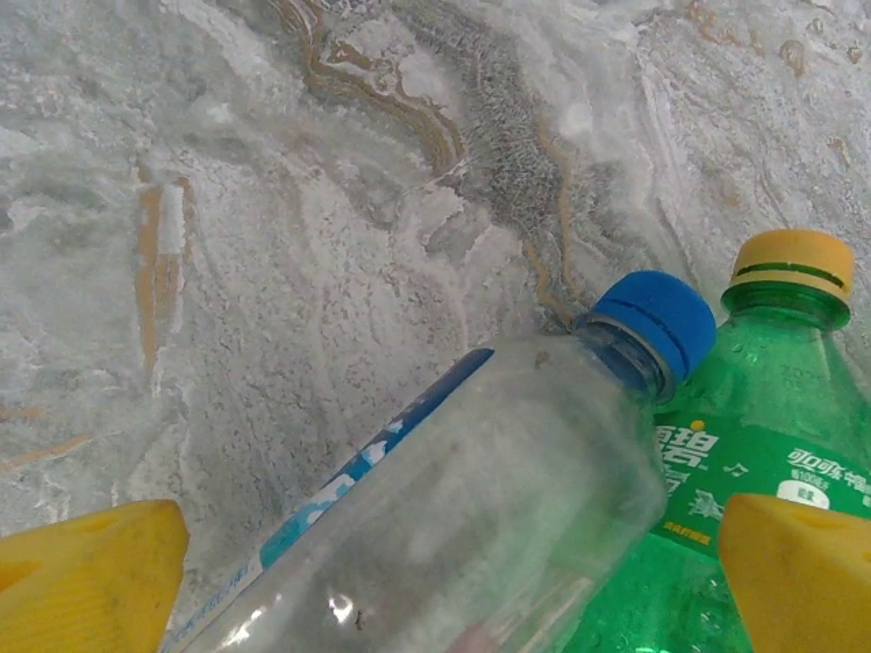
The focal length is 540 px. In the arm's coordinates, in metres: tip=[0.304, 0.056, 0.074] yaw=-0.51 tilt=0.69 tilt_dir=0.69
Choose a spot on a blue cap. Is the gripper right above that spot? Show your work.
Blue cap: at (659, 324)
Spot straight below the gripper: (437, 520)
Gap right in the image ≈ 0.060 m
Gap up in the image ≈ 0.043 m
Image right, in the arm's axes = (cos(yaw), sin(yaw)) = (cos(-0.51), sin(-0.51)) = (0.873, -0.488)
Image up, in the arm's axes = (-sin(yaw), cos(yaw)) = (0.488, 0.873)
Move = gap right * image right + gap up * image up = 0.060 * (0.873, -0.488) + 0.043 * (0.488, 0.873) = (0.073, 0.008) m
Goal = tip + move = (0.304, 0.056) + (0.073, 0.008) = (0.377, 0.064) m
Length of the move = sqrt(0.073^2 + 0.008^2) = 0.073 m
Lined up (within 0.02 m)? 0.073 >= 0.02, so no
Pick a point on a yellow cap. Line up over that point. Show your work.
Yellow cap: at (796, 255)
Spot straight below the gripper: (437, 520)
Gap right in the image ≈ 0.106 m
Gap up in the image ≈ 0.064 m
Image right, in the arm's axes = (cos(yaw), sin(yaw)) = (cos(-0.51), sin(-0.51)) = (0.873, -0.488)
Image up, in the arm's axes = (-sin(yaw), cos(yaw)) = (0.488, 0.873)
Move = gap right * image right + gap up * image up = 0.106 * (0.873, -0.488) + 0.064 * (0.488, 0.873) = (0.124, 0.004) m
Goal = tip + move = (0.304, 0.056) + (0.124, 0.004) = (0.428, 0.060) m
Length of the move = sqrt(0.124^2 + 0.004^2) = 0.124 m
Lined up to begin with (within 0.02 m)? 0.124 >= 0.02, so no
